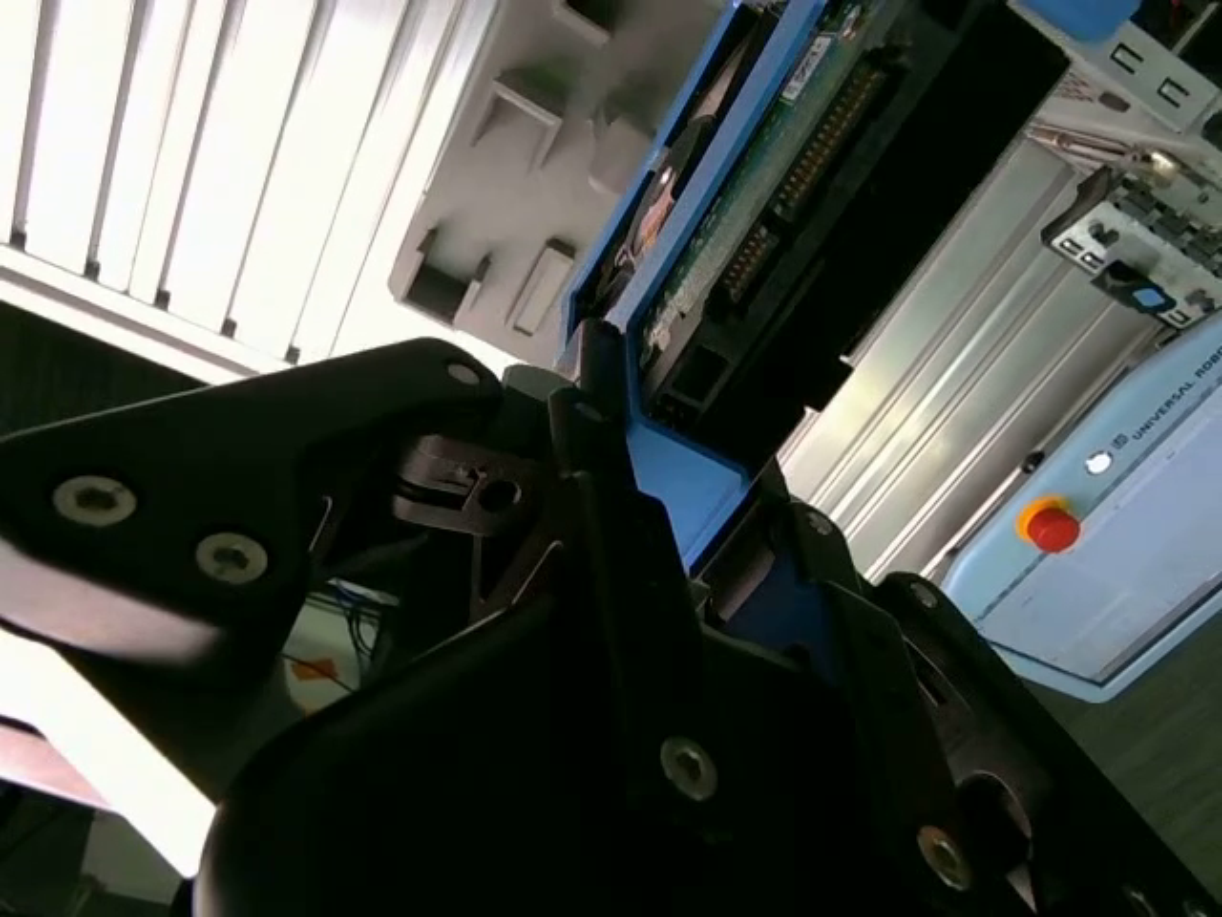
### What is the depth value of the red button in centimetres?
approx. 48.1cm

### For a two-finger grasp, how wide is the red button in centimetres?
approx. 3.6cm

